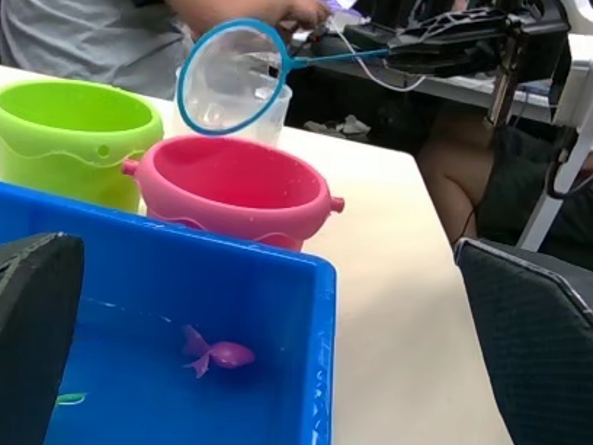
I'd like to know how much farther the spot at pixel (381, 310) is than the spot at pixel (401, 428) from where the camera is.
9.3 cm.
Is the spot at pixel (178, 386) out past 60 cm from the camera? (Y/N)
N.
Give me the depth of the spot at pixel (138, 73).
90.8 cm.
